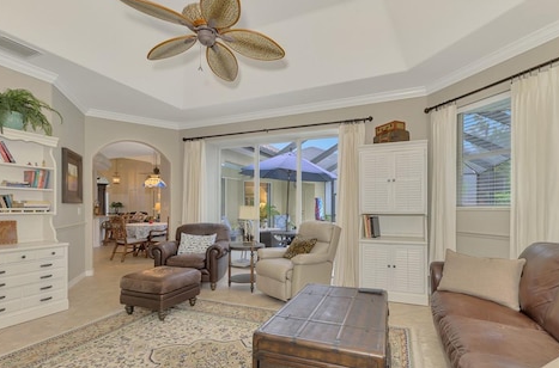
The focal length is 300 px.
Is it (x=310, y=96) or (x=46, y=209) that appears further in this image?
(x=310, y=96)

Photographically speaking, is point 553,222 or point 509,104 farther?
point 509,104

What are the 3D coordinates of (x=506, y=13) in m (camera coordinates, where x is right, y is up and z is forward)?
(2.05, 1.53, 2.74)

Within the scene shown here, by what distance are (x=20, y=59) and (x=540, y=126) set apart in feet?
18.4

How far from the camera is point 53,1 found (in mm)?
3316

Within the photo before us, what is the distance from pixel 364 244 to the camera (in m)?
4.04

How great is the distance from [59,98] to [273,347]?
15.2 feet

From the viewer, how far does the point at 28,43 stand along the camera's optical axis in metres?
3.30

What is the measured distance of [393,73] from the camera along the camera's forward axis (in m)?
3.89

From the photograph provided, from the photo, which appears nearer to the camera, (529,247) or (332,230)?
(529,247)

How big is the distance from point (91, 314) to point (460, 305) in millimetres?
3739

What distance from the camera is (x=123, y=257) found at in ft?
21.9

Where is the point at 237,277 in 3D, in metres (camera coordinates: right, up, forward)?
(-0.65, -1.49, 4.60)

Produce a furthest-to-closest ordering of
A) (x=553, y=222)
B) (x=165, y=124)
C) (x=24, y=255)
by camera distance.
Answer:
(x=165, y=124) > (x=24, y=255) > (x=553, y=222)

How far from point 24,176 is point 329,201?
433cm

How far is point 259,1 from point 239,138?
8.30 feet

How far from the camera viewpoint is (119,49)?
4.08 metres

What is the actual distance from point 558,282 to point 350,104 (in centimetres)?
354

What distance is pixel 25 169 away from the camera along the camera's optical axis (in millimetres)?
3668

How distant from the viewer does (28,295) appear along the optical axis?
3204 mm

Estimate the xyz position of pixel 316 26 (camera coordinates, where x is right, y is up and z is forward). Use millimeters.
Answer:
(479, 1983, 3935)

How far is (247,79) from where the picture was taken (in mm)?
4738

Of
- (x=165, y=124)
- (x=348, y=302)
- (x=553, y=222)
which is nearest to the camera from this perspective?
(x=348, y=302)
